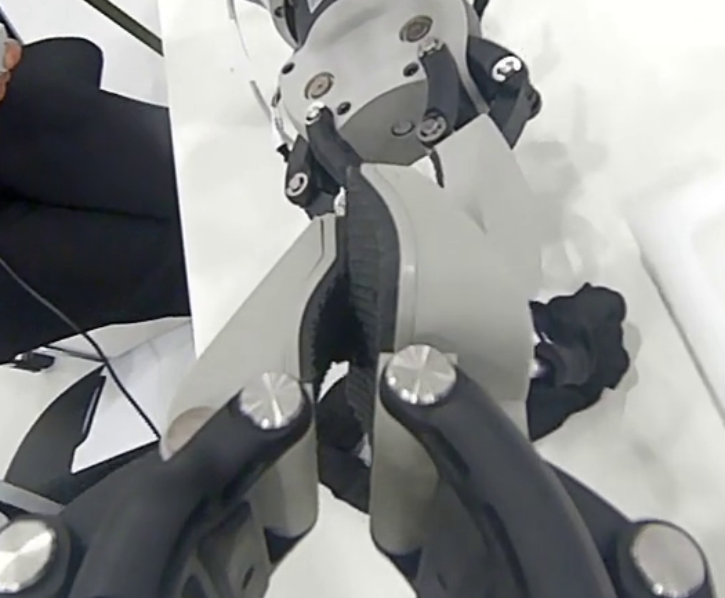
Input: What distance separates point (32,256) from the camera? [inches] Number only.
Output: 28.2
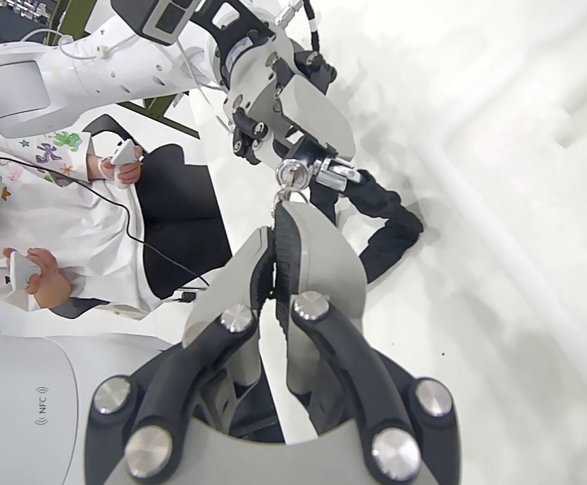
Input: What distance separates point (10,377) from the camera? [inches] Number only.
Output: 12.5
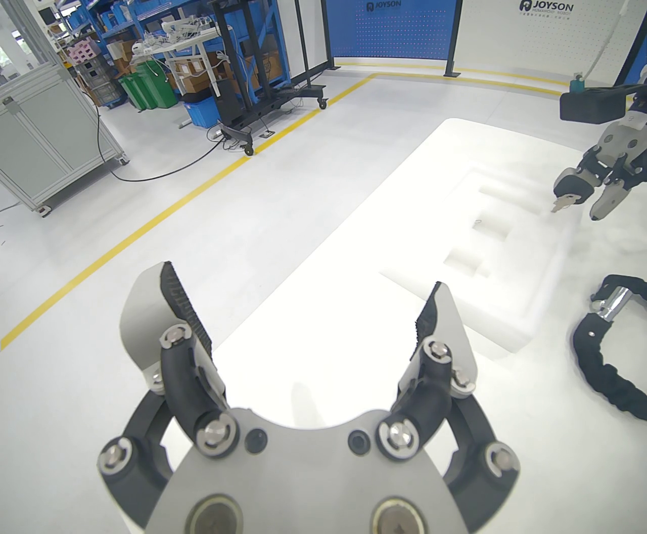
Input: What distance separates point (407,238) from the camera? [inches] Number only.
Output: 14.0
